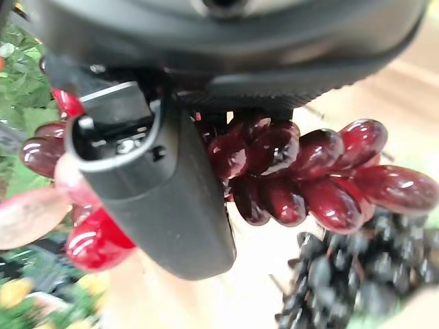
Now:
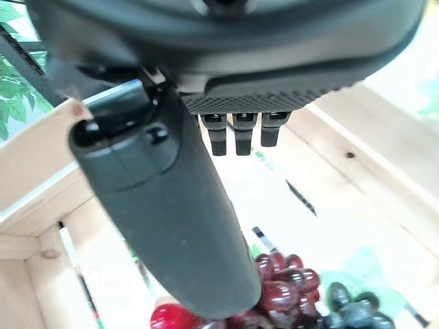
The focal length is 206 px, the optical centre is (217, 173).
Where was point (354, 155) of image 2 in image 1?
hidden
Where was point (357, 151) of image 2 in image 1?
hidden
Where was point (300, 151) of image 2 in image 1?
hidden
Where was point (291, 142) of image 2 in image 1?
hidden
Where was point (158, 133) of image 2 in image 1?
moved
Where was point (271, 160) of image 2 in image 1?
hidden
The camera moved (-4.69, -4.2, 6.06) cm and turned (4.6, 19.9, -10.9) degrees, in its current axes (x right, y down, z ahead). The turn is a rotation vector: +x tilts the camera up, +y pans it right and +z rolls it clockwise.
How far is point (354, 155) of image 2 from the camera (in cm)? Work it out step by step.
In image 1: hidden, so can't triangulate
Depth: about 18.7 cm
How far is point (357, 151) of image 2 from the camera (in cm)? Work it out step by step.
In image 1: hidden, so can't triangulate
Depth: about 17.9 cm
